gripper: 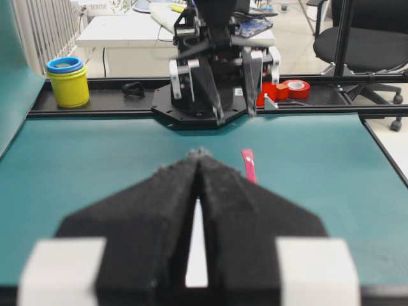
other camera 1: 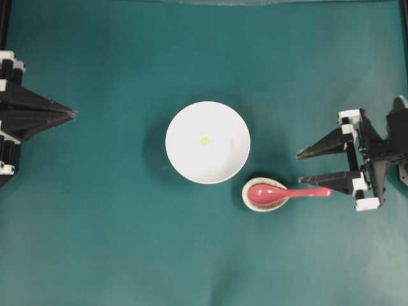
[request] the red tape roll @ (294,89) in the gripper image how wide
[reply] Approx. 4.5 cm.
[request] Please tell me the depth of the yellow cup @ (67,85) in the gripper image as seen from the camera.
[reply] Approx. 81.7 cm.
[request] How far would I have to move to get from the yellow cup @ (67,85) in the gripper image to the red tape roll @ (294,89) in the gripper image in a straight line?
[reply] Approx. 47.1 cm.
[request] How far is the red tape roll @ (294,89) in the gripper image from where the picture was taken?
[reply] Approx. 86.5 cm.
